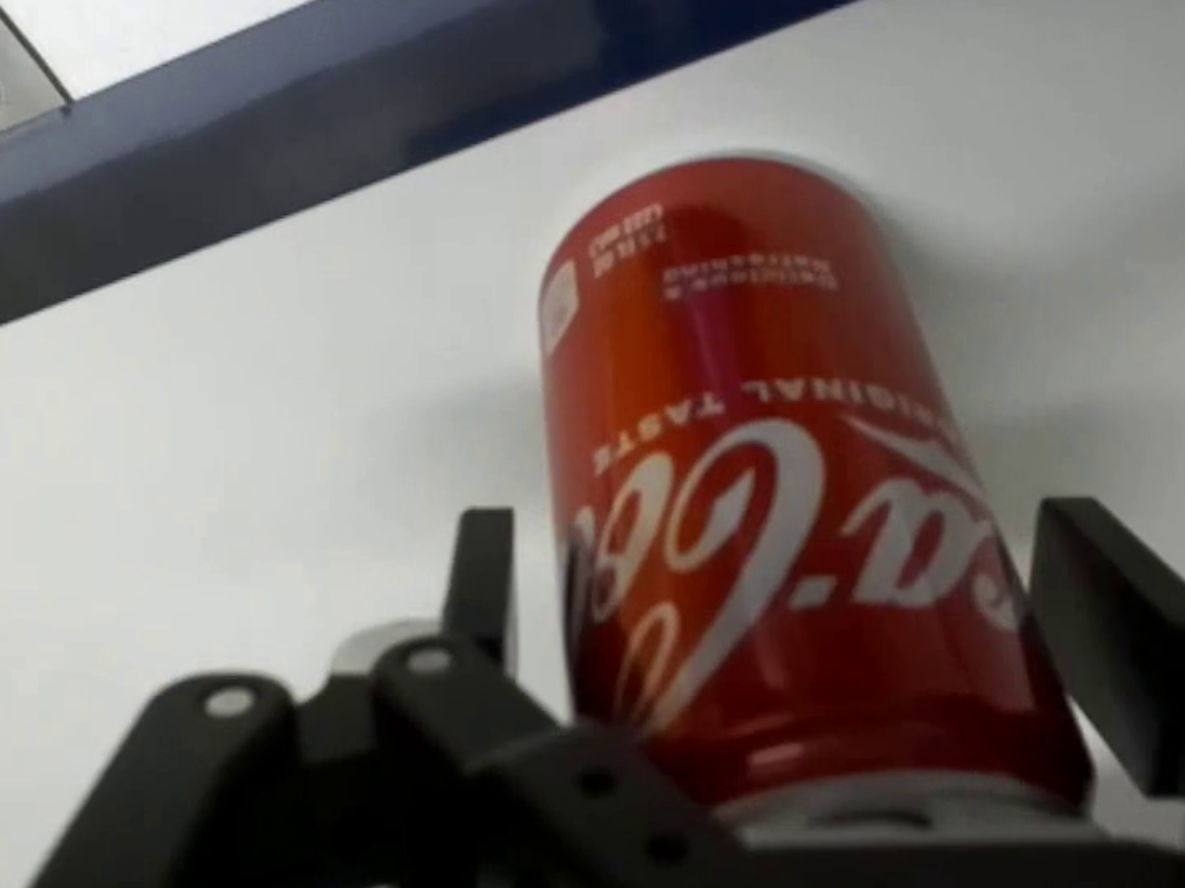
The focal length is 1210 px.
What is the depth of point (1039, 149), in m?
0.18
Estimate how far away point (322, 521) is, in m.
0.23
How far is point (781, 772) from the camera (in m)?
0.12
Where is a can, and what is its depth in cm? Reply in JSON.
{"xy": [758, 376], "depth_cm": 14.9}
